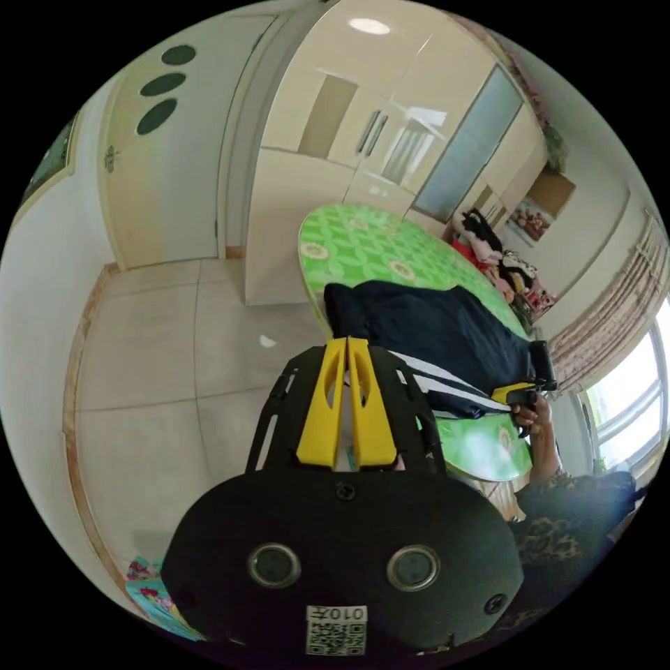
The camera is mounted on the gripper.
[request] Depth check: is the surface at <241, 338> in front of the surface at <206, 456> from the camera's point of view? (Y/N)
[reply] N.
[request] Depth check: is the surface at <454, 258> in front of the surface at <185, 343> from the camera's point of view? (Y/N)
[reply] Y.
[request] Depth check: is the surface at <223, 197> in front of the surface at <170, 414> from the camera's point of view? (Y/N)
[reply] N.
[request] What's the range from the camera to the surface at <278, 230>?
[reply] Approximately 1012 millimetres.
[request] how far between the surface at <241, 338> and the surface at <185, 343>
[reply] Approximately 393 millimetres.
[request] I'd like to know the distance between the surface at <454, 258> and the surface at <206, 456>.
[reply] Approximately 1746 millimetres.
[request] Please compute the straight-line distance between the surface at <278, 230> and the surface at <223, 197>.
[reply] Approximately 749 millimetres.
